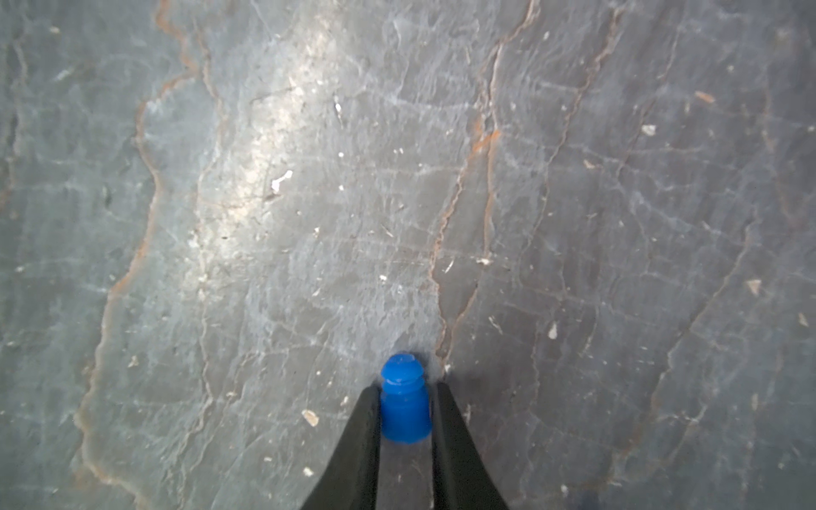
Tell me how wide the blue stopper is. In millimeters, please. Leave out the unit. 16
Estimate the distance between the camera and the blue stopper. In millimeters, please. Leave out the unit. 91
